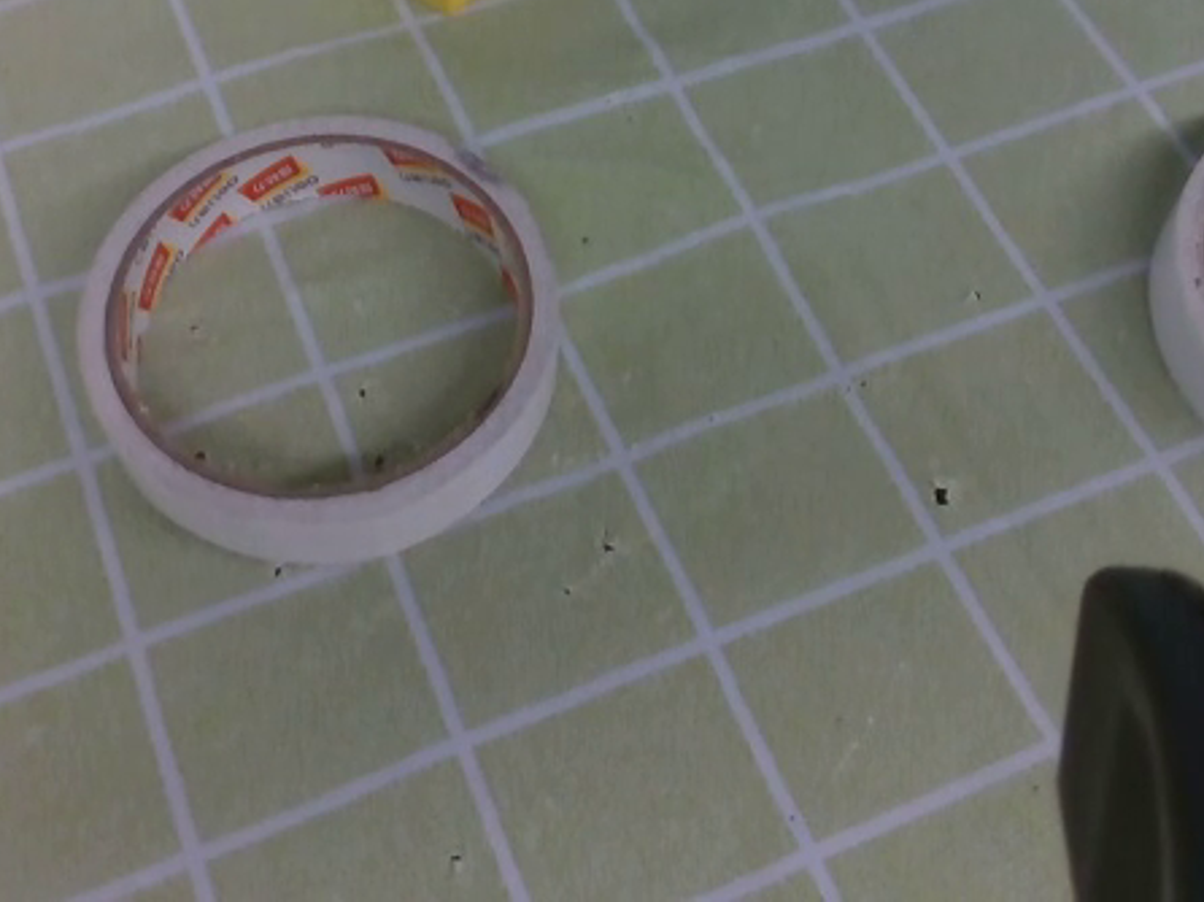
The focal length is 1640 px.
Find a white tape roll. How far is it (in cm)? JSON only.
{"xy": [306, 160], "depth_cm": 37.1}
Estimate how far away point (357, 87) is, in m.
0.40
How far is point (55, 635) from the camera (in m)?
0.32
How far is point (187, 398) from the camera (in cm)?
35.0
